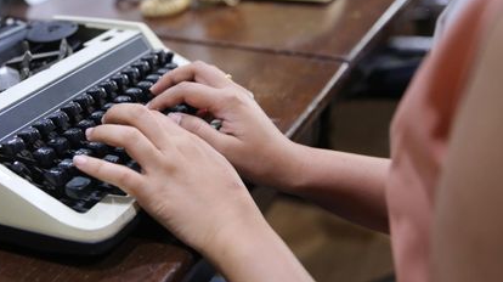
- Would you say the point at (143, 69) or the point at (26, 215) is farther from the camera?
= point at (143, 69)
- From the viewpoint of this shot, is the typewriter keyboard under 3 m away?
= Yes.
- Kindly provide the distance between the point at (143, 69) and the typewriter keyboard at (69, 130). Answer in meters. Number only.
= 0.177
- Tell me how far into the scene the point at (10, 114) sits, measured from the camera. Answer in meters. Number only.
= 1.067
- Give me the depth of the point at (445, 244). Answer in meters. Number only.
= 0.820
